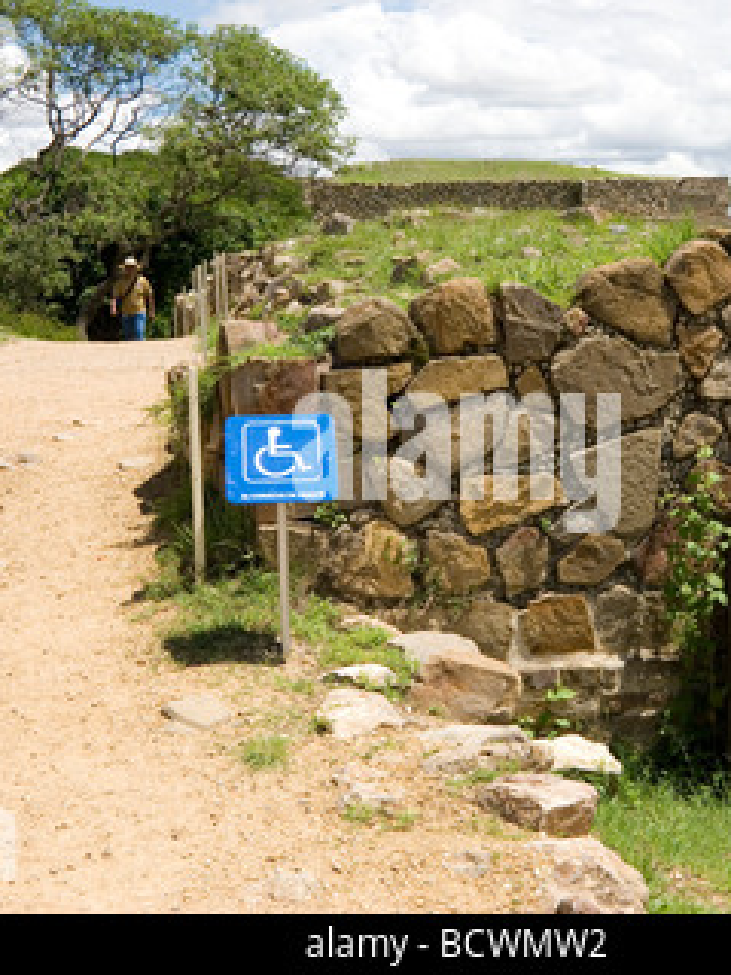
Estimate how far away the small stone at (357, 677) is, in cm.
553.5
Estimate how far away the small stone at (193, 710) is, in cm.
512.1
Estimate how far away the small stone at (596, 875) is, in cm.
405.5
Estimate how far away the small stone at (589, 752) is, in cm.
552.7
